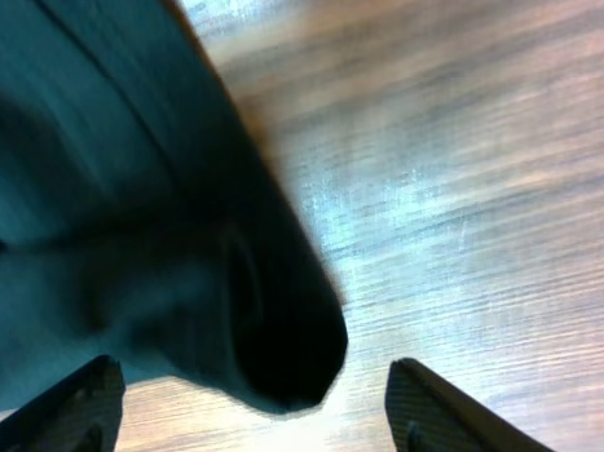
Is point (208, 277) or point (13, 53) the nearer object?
point (13, 53)

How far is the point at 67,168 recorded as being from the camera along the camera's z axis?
116 millimetres

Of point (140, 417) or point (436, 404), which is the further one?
point (140, 417)

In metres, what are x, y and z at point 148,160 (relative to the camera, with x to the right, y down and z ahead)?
(-0.044, -0.019, 0.115)

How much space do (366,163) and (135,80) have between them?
0.211ft

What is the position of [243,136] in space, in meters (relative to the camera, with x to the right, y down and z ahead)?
(-0.016, -0.024, 0.111)

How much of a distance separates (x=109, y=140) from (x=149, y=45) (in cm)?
2.9

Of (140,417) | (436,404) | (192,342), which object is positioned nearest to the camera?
(436,404)

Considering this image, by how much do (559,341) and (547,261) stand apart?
0.039 meters

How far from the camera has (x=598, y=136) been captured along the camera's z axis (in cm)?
11.2

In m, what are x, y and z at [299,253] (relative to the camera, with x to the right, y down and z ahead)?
(-0.001, 0.009, 0.134)

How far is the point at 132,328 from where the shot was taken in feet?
0.480

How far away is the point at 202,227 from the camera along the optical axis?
12.7 centimetres

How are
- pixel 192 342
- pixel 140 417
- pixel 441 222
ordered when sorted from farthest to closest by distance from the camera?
pixel 140 417 → pixel 192 342 → pixel 441 222

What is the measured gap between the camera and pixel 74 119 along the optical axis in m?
0.108

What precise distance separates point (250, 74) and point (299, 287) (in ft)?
0.232

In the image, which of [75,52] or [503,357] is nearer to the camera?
[75,52]

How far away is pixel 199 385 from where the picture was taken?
0.542 ft

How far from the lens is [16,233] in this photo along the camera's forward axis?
0.410ft

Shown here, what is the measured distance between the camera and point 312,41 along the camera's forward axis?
98 mm

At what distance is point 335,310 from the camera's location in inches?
5.86

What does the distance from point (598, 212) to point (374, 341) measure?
0.079 meters

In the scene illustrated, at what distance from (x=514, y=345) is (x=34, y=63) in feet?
0.576
